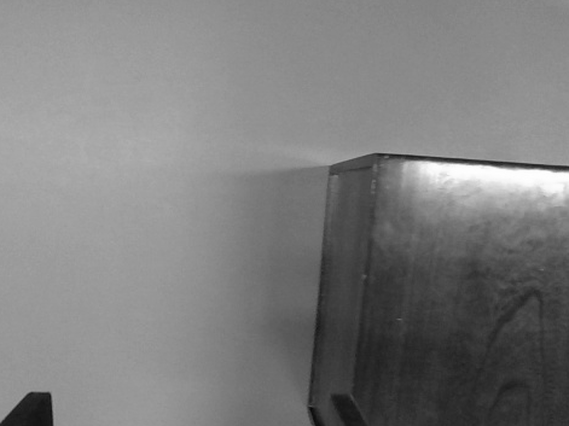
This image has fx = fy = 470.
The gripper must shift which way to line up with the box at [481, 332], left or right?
right
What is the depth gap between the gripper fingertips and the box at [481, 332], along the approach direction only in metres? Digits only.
0.267
